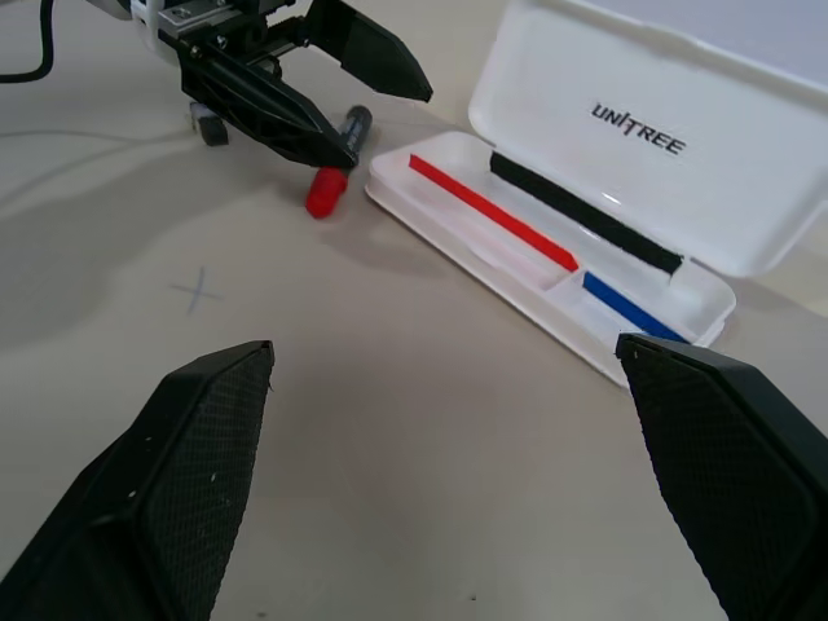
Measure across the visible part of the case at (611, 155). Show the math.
Physical span ≈ 21.7 cm
Edges: (487, 61), (765, 271)
Span in the image = √((765 − 487)² + (271 − 61)²) = 348 px
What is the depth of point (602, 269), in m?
0.282
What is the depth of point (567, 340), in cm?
24.3
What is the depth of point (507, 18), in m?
0.329
